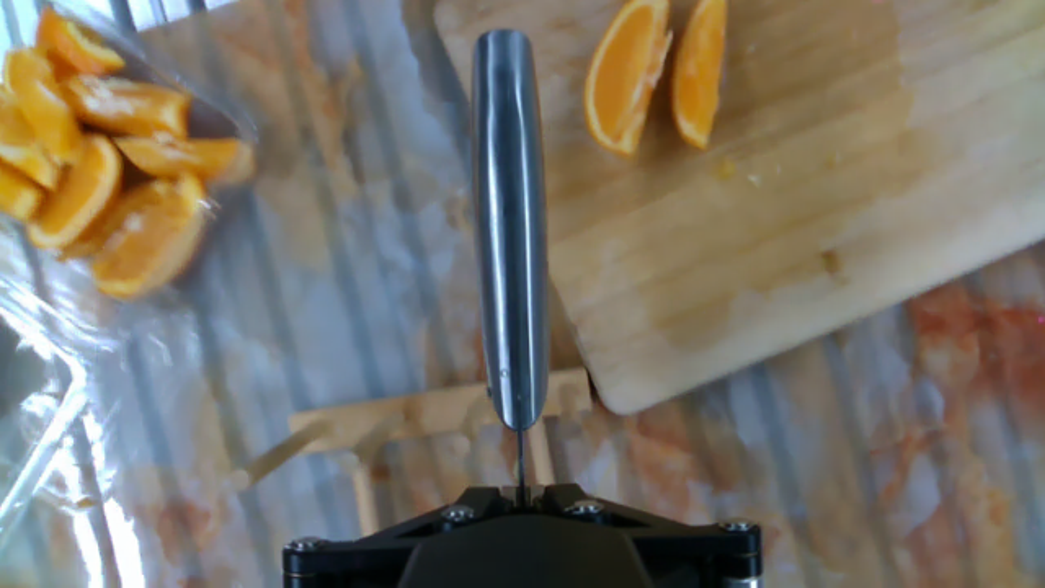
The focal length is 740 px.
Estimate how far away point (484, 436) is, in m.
0.396
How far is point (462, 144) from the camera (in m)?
0.395
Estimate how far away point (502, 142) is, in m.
0.153
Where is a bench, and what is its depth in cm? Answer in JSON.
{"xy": [342, 280], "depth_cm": 39.8}
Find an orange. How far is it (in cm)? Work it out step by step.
Pixel: (657, 69)
Edge pixels: (593, 60), (656, 81)
Apparent size = sqrt((656 - 593)^2 + (81 - 60)^2) = 66 px
True size ≈ 3.3 cm
Depth = focal length * true size / apparent size = 740 * 3.3 / 66 = 37.0 cm
